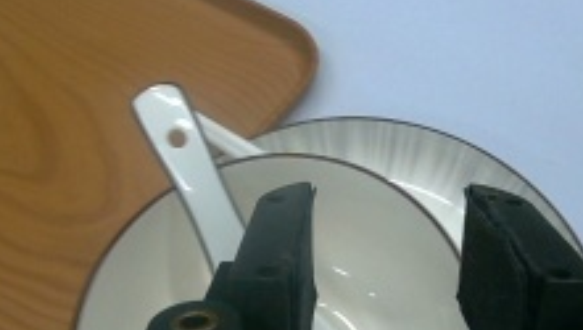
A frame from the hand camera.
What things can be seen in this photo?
There is a white bowl with a dark rim, a plate, a white utensil with a hole in its handle, a wooden-looking tray and a black gripper.
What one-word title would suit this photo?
Tableware
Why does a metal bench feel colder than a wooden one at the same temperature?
Metal conducts heat away from your skin faster than wood does.
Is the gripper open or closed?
It is open.
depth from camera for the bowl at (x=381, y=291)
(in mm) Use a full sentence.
The range from the camera to the bowl at (x=381, y=291) is 202 mm.
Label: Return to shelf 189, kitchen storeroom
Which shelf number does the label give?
The label gives shelf number 189.
